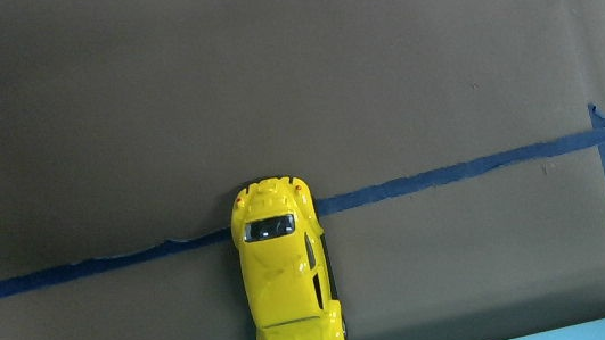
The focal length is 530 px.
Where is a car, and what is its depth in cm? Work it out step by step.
Position in the image: (277, 231)
Endpoints: (244, 283), (327, 264)
Span in pixels = √((327 − 244)² + (283 − 264)²) = 85 px
Physical span ≈ 4.6 cm
Distance from the camera = focal length × physical span ÷ span in pixels = 530 × 4.6 ÷ 85 = 28.7 cm
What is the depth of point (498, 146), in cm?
30.2
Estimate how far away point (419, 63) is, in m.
0.30
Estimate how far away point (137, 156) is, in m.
0.30
